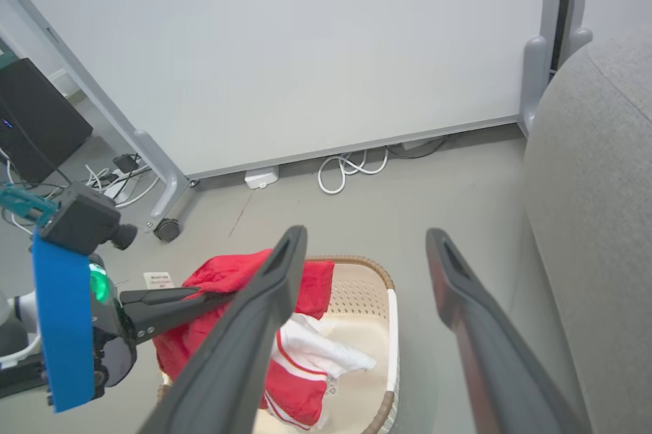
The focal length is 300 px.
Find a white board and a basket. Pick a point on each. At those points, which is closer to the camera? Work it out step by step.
White board: at (255, 81), depth ≈ 66.2 cm
Basket: at (359, 319), depth ≈ 51.8 cm
Compare the depths: 51.8 < 66.2
Answer: basket
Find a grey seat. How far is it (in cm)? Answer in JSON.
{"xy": [648, 146], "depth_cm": 20.9}
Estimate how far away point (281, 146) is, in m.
0.790
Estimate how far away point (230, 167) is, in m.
0.853
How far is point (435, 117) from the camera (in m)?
0.703
